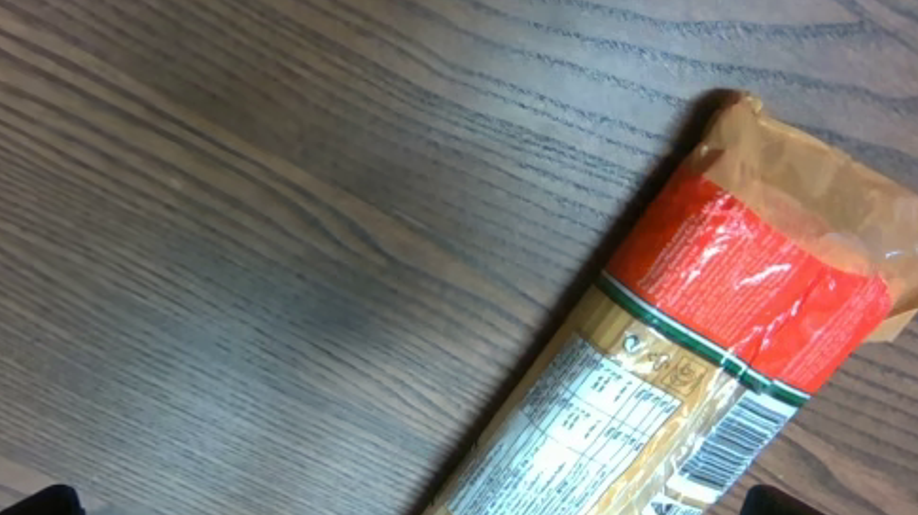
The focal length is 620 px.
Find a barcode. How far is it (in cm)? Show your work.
Position in the image: (748, 426)
Edge pixels: (697, 486), (773, 399)
Apparent span = √((773 - 697)² + (486 - 399)²) = 116 px
Physical span ≈ 3.9 cm
Distance = focal length · physical span / apparent span = 620 · 3.9 / 116 = 20.8 cm
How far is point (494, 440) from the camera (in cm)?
21.7
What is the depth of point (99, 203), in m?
0.210
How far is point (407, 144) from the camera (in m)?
0.202
